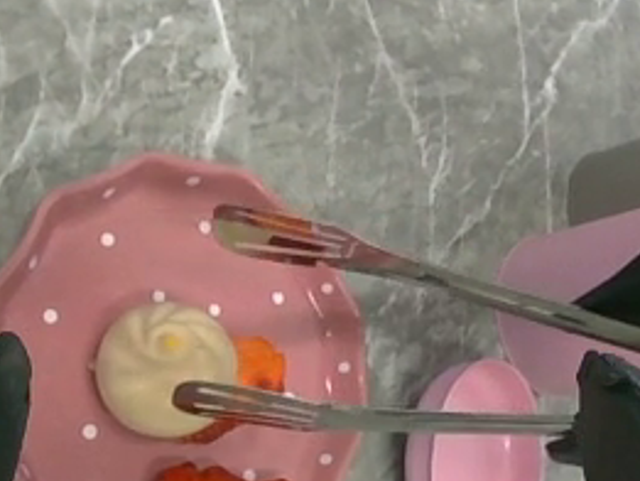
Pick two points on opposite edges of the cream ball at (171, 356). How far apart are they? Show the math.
True size: about 5.6 cm
Opposite edges: (129, 429), (198, 311)
Apparent size = sqrt((198 - 129)^2 + (429 - 311)^2) = 137 px
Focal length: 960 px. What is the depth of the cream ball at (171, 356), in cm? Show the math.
Distance = focal length * true size / apparent size = 960 * 5.6 / 137 = 39.2 cm
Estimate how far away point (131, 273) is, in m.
0.434
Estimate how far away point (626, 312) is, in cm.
37.5
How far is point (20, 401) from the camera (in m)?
0.148
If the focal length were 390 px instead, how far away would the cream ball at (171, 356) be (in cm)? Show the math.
Distance = focal length * true size / apparent size = 390 * 5.6 / 137 = 15.9 cm
